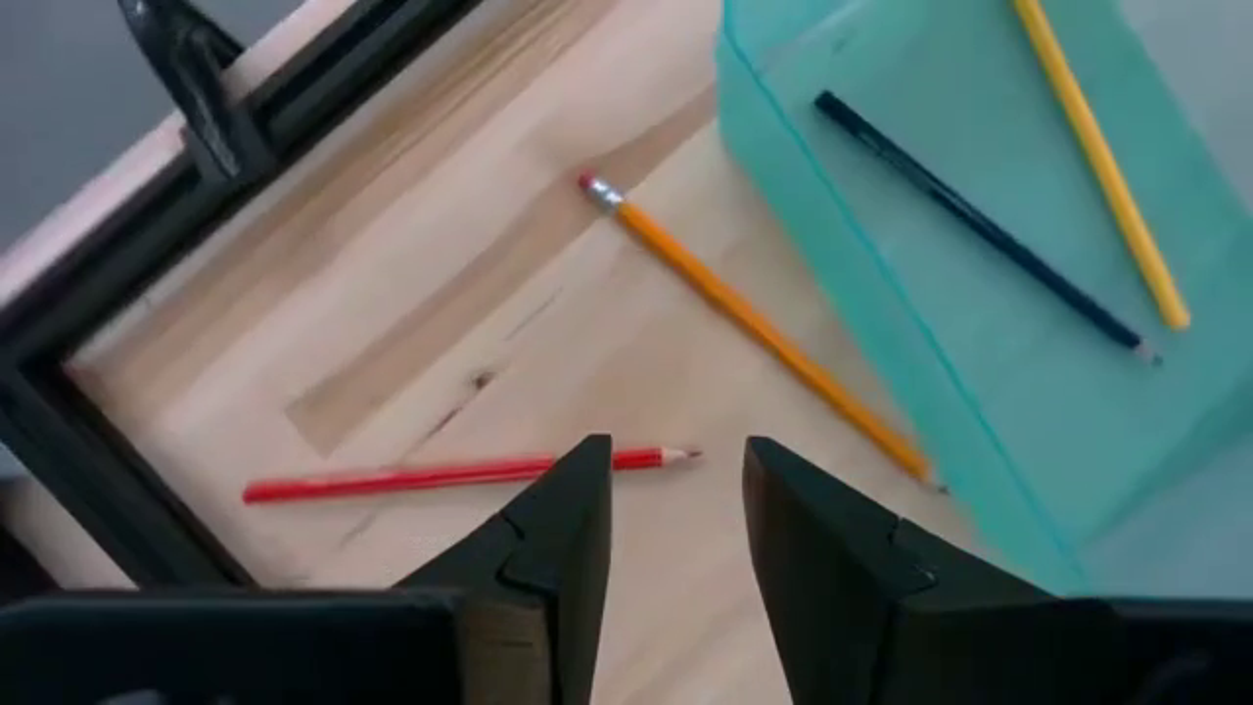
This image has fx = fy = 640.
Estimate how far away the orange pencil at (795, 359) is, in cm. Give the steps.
Real size ≈ 18.1 cm
Edge pixels: (581, 175), (929, 474)
Size in the image = sqrt((929 - 581)^2 + (474 - 175)^2) = 459 px
Distance from the camera = focal length * real size / size in the image = 640 * 18.1 / 459 = 25.2 cm
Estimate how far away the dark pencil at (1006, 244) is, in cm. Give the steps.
Real size ≈ 17.8 cm
Edge pixels: (818, 96), (1158, 364)
Size in the image = sqrt((1158 - 818)^2 + (364 - 96)^2) = 433 px
Distance from the camera = focal length * real size / size in the image = 640 * 17.8 / 433 = 26.3 cm
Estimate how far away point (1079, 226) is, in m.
0.257
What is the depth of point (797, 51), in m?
0.253
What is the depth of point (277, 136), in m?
0.233
